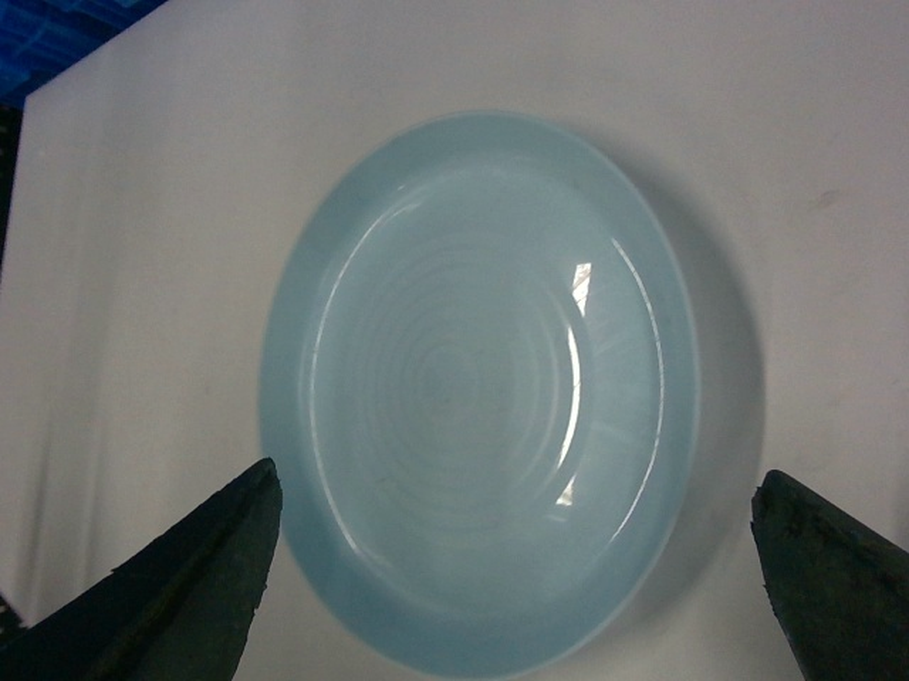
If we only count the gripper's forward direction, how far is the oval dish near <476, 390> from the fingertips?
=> 0.090 metres
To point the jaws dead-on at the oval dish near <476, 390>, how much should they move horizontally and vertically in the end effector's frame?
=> left 0.006 metres and down 0.041 metres
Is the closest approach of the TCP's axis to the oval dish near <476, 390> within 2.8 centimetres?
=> no
